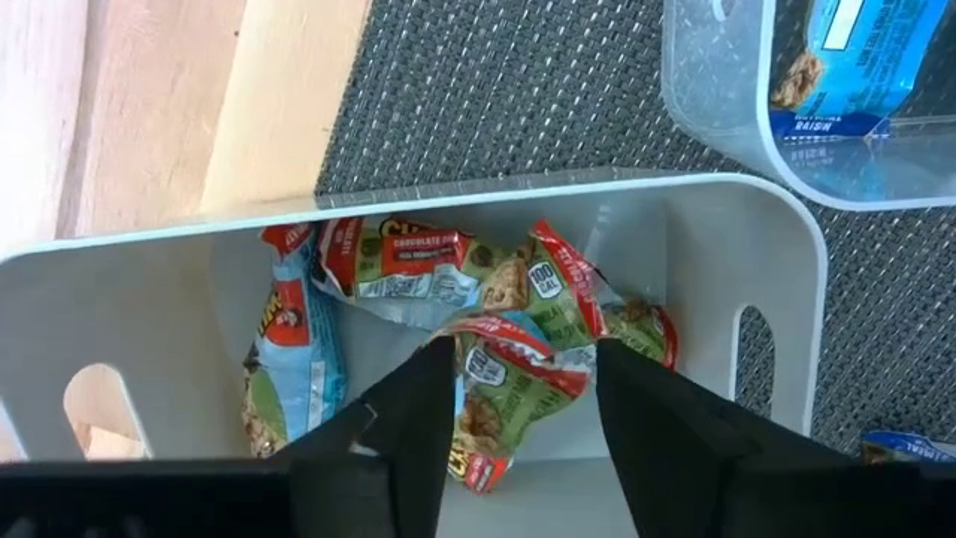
If the gripper moves 0.03 m in the direction it points, is it still short of the red-and-green printed granola bar near (508, 380), or not? Return a boolean.
false
